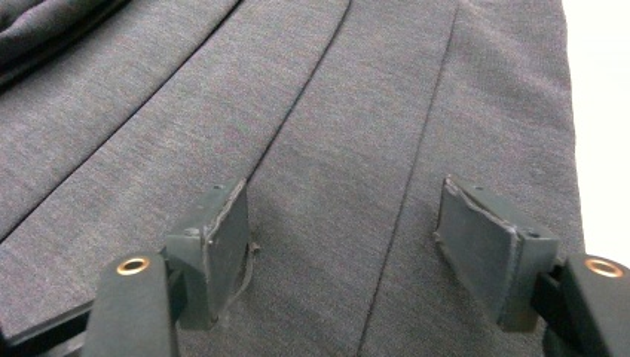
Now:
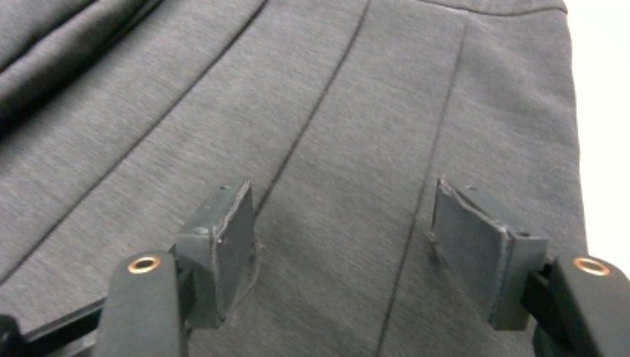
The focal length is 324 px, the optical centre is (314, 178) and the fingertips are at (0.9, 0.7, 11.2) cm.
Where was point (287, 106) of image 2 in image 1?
[271, 91]
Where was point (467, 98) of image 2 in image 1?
[458, 82]
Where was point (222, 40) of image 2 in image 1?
[205, 26]
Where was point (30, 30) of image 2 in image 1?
[1, 12]
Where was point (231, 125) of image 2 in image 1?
[212, 111]
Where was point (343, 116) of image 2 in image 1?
[329, 101]
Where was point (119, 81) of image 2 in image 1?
[98, 67]
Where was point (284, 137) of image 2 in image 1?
[267, 123]
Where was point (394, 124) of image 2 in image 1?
[382, 108]
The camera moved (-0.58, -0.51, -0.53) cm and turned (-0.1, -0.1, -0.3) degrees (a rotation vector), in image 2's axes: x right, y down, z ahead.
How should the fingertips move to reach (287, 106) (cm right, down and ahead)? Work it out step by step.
Match in image 1: (271, 91)
Lens distortion: small
Corrected for the turn = (271, 91) rotated by (0.1, 0.1, 0.3) degrees = (272, 90)
Parallax in y = 90 − 106 = -16 px
Pixels from centre = 90 − 178 = -88 px
Depth = (focal length × move down − pixels from centre × move ahead) / parallax = (324 × (-0.51) − (-88) × (-0.53)) / (-16) = (-165.24 − 46.64) / (-16) = -211.88 / (-16) = 13.2 cm
Right of the camera = (x − centre x) × depth / focal length = (287 − 314) × 13.2 / 324 = -1.1 cm
Down from the camera = (y − centre y) × depth / focal length = (106 − 178) × 13.2 / 324 = -2.9 cm
From the fingertips = (right, down, depth) − fingertips = (-1.1, -2.9, 13.2) − (0.9, 0.7, 11.2) = (-2.0, -3.6, 2.0) cm
Between the fingers? no
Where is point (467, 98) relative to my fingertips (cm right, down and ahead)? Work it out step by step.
Match in image 1: (458, 82)
Lens distortion: small
Corrected for the turn = (458, 82) rotated by (0.1, 0.1, 0.3) degrees = (459, 82)
Parallax in y = 82 − 98 = -16 px
Pixels from centre = 82 − 178 = -96 px
Depth = (focal length × move down − pixels from centre × move ahead) / parallax = (324 × (-0.51) − (-96) × (-0.53)) / (-16) = (-165.24 − 50.88) / (-16) = -216.12 / (-16) = 13.5 cm
Right of the camera = (x − centre x) × depth / focal length = (467 − 314) × 13.5 / 324 = 6.4 cm
Down from the camera = (y − centre y) × depth / focal length = (98 − 178) × 13.5 / 324 = -3.3 cm
From the fingertips = (right, down, depth) − fingertips = (6.4, -3.3, 13.5) − (0.9, 0.7, 11.2) = (5.5, -4.0, 2.3) cm
Between the fingers? no
